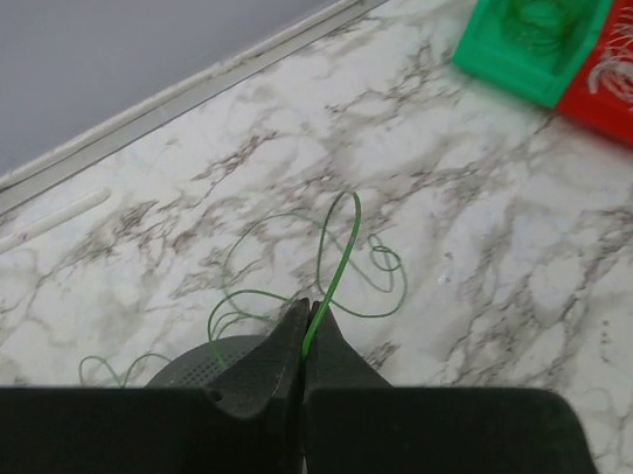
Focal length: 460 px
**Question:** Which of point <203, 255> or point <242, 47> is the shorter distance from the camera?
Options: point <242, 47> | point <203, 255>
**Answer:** point <203, 255>

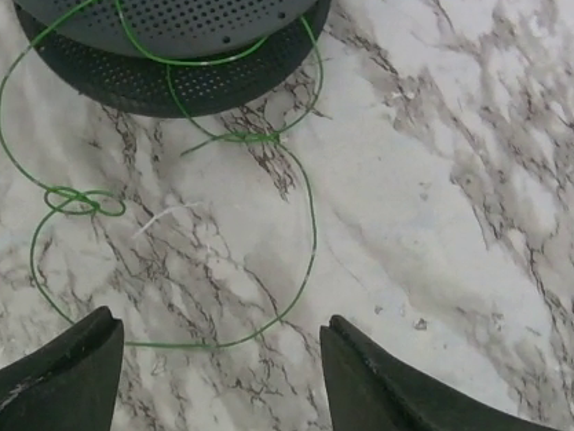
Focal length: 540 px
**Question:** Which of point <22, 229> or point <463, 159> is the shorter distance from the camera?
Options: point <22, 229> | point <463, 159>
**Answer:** point <22, 229>

